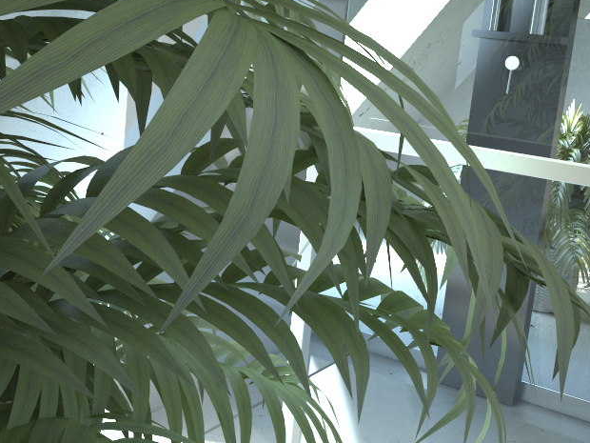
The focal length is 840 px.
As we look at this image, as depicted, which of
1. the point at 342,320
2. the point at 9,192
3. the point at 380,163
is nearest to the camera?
the point at 9,192

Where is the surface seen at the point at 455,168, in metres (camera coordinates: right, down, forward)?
(0.29, -0.10, 1.53)

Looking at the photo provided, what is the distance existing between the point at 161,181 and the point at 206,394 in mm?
1562

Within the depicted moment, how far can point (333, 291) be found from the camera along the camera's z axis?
1.71 metres

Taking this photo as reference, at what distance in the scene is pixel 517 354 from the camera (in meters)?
1.52

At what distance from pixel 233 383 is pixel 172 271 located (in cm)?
17

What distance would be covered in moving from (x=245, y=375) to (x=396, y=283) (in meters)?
1.06

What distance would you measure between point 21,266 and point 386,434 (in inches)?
54.8

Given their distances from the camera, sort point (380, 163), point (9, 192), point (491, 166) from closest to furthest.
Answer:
point (9, 192), point (380, 163), point (491, 166)

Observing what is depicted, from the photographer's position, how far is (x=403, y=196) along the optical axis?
21.0 inches

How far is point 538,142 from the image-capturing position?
1.45m

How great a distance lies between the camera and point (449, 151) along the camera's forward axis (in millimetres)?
1400

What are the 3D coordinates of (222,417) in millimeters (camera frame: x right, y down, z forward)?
(-44, 119, 518)

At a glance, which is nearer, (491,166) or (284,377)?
(284,377)

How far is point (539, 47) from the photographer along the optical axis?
1424mm

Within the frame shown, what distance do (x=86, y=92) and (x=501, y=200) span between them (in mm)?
1045

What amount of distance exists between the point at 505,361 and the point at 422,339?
3.63 ft

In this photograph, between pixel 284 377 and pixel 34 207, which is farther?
pixel 34 207

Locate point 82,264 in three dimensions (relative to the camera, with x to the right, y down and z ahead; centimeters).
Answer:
(-11, 2, 43)

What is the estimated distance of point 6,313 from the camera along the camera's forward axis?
38 cm

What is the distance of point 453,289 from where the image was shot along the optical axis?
1.57m

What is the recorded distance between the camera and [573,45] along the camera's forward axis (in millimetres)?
1394

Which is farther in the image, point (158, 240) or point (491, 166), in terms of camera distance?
point (491, 166)
